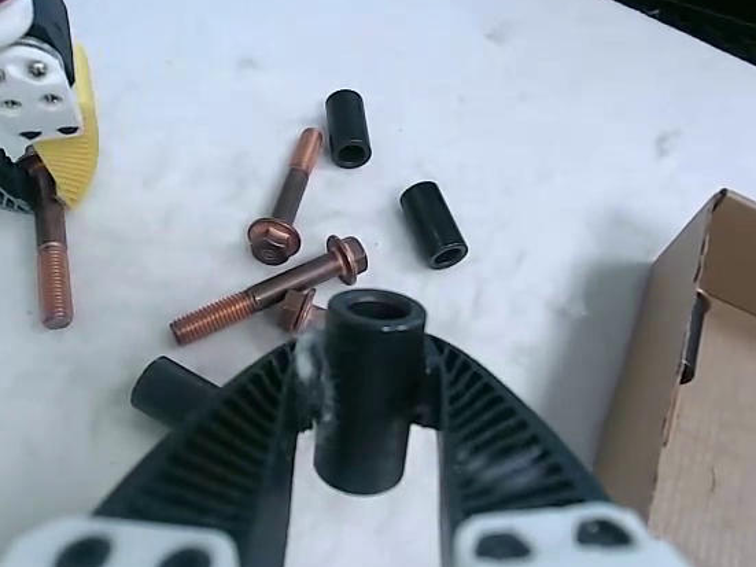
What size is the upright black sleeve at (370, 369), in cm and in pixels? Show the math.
True span ≈ 4.1 cm
Edges: (346, 491), (386, 292)
Span in the image = √((386 − 346)² + (491 − 292)²) = 203 px
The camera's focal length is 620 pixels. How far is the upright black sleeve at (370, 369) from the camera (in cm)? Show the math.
Depth = focal length × true span ÷ span in the image = 620 × 4.1 ÷ 203 = 12.5 cm
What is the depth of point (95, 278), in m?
0.231
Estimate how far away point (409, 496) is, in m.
0.207
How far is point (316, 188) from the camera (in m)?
0.279
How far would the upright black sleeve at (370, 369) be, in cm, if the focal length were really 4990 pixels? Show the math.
Depth = focal length × true span ÷ span in the image = 4990 × 4.1 ÷ 203 = 100.8 cm
